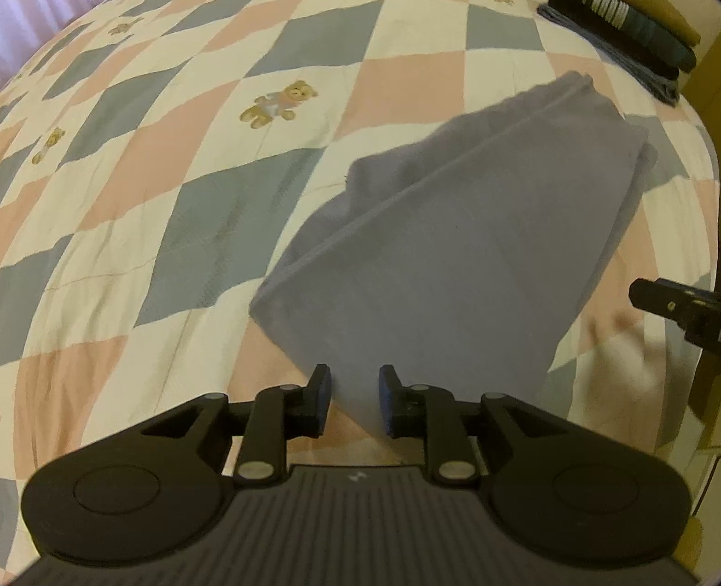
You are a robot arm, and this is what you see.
Measured from the camera, the farther of the point at (412, 412) and the point at (84, 281) is the point at (84, 281).
Relative to the camera, the point at (302, 518) sits at a depth of 4.9 centimetres.
Comparing how far the point at (332, 243) and the point at (450, 114) are from the camera, the nearer is the point at (332, 243).
As far as I can tell, the point at (355, 360) is 20.0 centimetres from the camera.
From the lens, the point at (554, 181) is about 24.3 centimetres away.
